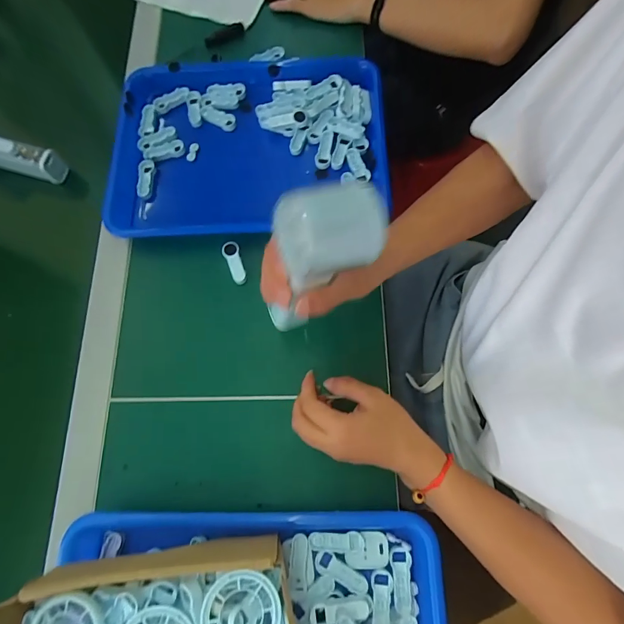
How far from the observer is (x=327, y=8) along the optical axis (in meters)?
0.493

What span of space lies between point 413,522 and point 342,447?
9.1 cm

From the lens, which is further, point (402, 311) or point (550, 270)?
point (402, 311)

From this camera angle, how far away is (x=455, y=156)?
81.4cm

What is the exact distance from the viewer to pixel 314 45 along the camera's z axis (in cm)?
51.5

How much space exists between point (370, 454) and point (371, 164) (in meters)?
0.328

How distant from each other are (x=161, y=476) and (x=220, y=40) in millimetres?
545

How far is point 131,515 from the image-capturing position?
32.9cm

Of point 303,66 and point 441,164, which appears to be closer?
point 303,66

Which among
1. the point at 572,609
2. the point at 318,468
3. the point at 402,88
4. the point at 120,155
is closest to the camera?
the point at 572,609

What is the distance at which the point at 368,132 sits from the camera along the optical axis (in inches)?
17.72

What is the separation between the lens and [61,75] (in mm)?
912

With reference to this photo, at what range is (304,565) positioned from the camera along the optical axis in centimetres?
33.0

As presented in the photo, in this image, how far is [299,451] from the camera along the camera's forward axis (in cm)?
37.2

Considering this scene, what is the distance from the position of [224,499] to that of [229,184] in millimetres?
354

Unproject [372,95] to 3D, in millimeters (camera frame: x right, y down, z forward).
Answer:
(77, -278, 466)

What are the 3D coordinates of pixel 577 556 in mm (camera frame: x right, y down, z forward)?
(184, 170, 252)

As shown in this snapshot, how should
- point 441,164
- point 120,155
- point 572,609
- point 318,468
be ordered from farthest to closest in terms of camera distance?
1. point 441,164
2. point 120,155
3. point 318,468
4. point 572,609

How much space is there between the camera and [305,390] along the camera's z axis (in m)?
0.341

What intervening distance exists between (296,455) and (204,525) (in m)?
0.102

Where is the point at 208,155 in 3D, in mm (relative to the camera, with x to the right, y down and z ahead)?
(-131, -199, 460)

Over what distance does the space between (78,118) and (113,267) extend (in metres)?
0.900

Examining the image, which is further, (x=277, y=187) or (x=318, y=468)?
(x=277, y=187)
